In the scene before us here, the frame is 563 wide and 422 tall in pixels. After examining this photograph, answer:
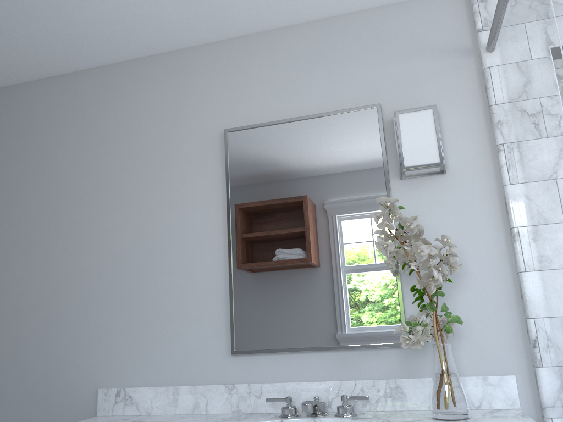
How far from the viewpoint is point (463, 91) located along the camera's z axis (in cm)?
197

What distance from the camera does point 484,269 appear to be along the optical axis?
181 cm

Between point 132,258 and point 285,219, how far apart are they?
2.42 ft

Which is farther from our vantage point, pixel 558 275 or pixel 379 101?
pixel 558 275

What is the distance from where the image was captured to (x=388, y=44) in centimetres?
210

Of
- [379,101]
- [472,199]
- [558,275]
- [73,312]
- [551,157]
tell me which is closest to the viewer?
[472,199]

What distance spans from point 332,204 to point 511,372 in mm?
889

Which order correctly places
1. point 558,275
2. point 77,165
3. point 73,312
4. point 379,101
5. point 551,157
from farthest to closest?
point 551,157
point 558,275
point 77,165
point 73,312
point 379,101

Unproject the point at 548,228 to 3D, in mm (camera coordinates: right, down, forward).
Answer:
(1913, 124, 3488)

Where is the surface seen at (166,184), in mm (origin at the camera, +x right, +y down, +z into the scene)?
(-530, -123, 2242)

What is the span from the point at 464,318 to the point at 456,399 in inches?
13.2

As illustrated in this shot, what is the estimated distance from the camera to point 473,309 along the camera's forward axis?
1.79 metres

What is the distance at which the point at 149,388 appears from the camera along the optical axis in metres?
2.03

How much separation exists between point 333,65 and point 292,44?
23 centimetres

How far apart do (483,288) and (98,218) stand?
170 centimetres

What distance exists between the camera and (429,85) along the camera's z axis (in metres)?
2.02

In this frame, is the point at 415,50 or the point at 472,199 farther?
the point at 415,50

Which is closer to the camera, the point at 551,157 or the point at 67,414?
the point at 67,414

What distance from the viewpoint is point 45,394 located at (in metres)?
2.17

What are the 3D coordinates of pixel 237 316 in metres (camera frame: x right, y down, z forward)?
(-0.18, 0.43, 1.99)

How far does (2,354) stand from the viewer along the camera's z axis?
2.27m

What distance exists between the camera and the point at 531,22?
402cm

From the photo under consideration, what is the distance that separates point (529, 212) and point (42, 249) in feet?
11.0
